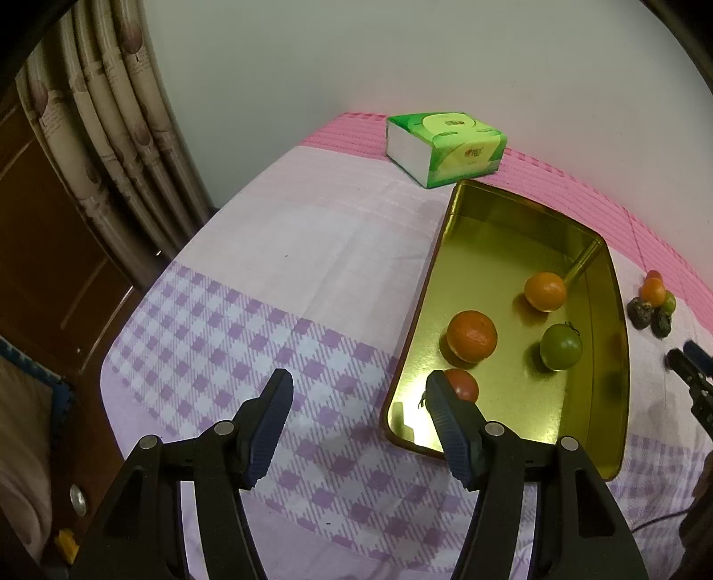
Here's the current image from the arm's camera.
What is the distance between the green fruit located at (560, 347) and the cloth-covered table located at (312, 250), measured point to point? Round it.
Just about 9 in.

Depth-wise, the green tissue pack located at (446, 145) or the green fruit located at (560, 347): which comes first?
The green fruit is closer to the camera.

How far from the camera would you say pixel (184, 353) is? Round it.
Depth: 8 in.

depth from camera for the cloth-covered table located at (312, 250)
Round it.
Depth: 10 in.

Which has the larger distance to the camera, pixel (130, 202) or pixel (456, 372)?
Pixel (130, 202), by depth.

